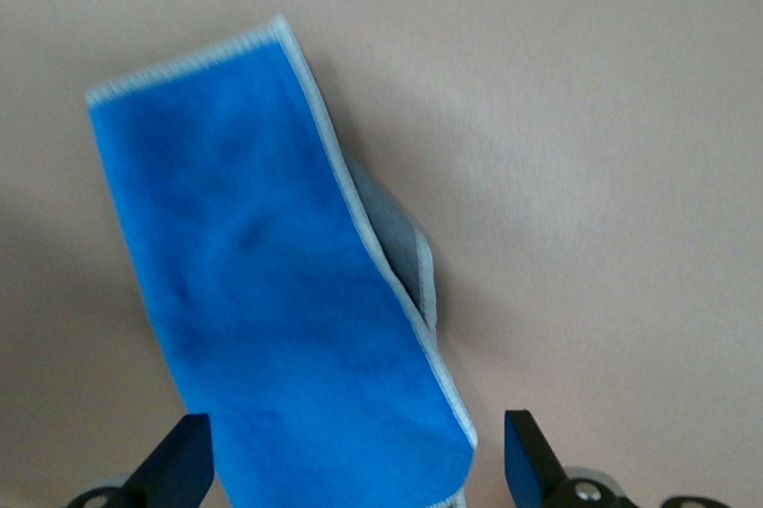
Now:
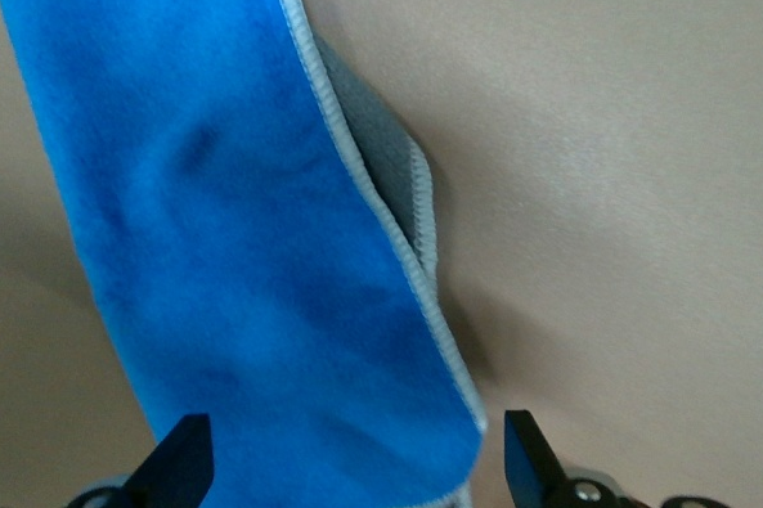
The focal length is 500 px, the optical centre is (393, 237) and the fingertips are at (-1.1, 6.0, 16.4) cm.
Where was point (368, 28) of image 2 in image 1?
[384, 148]
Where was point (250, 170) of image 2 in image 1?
[292, 254]
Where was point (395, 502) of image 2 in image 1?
[408, 506]
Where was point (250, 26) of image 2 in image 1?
[295, 150]
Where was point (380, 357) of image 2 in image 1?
[397, 395]
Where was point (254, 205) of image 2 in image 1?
[294, 279]
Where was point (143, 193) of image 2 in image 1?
[205, 273]
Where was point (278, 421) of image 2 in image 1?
[313, 447]
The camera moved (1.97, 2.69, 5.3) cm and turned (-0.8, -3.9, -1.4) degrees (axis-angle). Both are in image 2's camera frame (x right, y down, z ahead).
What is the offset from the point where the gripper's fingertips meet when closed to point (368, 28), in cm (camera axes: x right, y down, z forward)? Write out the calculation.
Same point in image 1: (384, 148)
Lens distortion: small
With the camera's turn undone = (384, 148) rotated by (0.8, 3.9, 1.4) degrees = (420, 141)
Disparity in y = 141 - 28 = 113 px
Pixels from centre = 141 - 237 = -96 px
Depth = (focal length × move down - pixels from centre × move ahead) / disparity = (500 × 2.69 - (-96) × 5.3) / 113 = (1345 - (-508.8)) / 113 = 1853.8 / 113 = 16.4 cm
Right of the camera = (x - centre x) × depth / focal length = (368 - 393) × 16.4 / 500 = -0.8 cm
Down from the camera = (y - centre y) × depth / focal length = (28 - 237) × 16.4 / 500 = -6.9 cm
From the fingertips = (right, down, depth) - fingertips = (-0.8, -6.9, 16.4) - (-1.1, 6.0, 16.4) = (0.3, -12.9, 0.0) cm
Between the fingers? no
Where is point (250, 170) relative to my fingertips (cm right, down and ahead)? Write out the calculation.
Same point in image 1: (292, 254)
Lens distortion: small
With the camera's turn undone = (292, 254) rotated by (0.8, 3.9, 1.4) degrees = (327, 245)
Disparity in x = 327 - 250 = 77 px
Pixels from centre = 327 - 393 = -66 px
Depth = (focal length × move right - pixels from centre × move ahead) / disparity = (500 × 1.97 - (-66) × 5.3) / 77 = (985 - (-349.8)) / 77 = 1334.8 / 77 = 17.3 cm
Right of the camera = (x - centre x) × depth / focal length = (250 - 393) × 17.3 / 500 = -4.9 cm
Down from the camera = (y - centre y) × depth / focal length = (170 - 237) × 17.3 / 500 = -2.3 cm
From the fingertips = (right, down, depth) - fingertips = (-4.9, -2.3, 17.3) - (-1.1, 6.0, 16.4) = (-3.8, -8.3, 0.9) cm
Between the fingers? no
